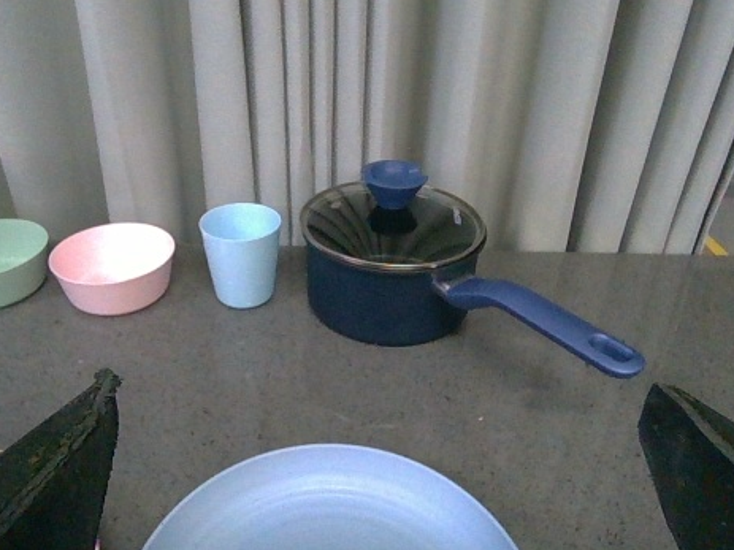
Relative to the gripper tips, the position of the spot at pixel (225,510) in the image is lower.
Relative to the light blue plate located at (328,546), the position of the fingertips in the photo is higher.
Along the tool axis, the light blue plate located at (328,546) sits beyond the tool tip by 17.0 centimeters.
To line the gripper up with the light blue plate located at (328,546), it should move 0.4 centimeters left and 27.5 centimeters down.
